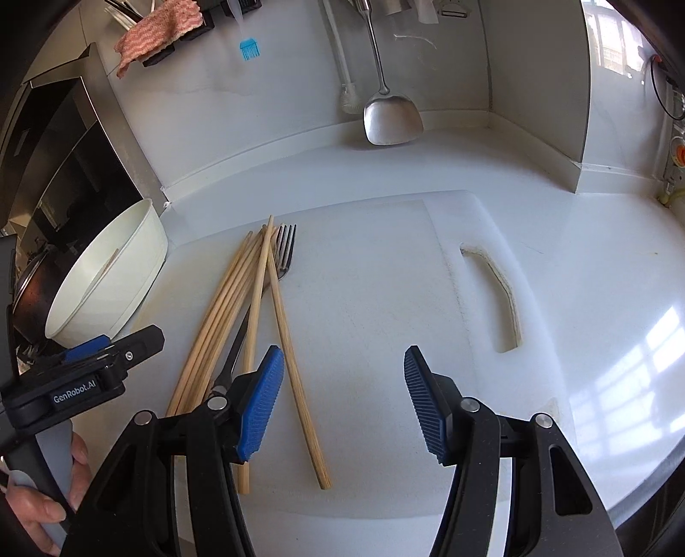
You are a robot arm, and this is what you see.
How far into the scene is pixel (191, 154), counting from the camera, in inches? about 17.4 inches
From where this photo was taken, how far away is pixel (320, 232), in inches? about 9.8 inches
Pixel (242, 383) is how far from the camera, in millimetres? about 88 millimetres
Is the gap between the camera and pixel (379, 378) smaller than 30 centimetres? yep
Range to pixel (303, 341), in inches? about 6.9 inches
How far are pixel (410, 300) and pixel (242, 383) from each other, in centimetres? about 12.6 centimetres
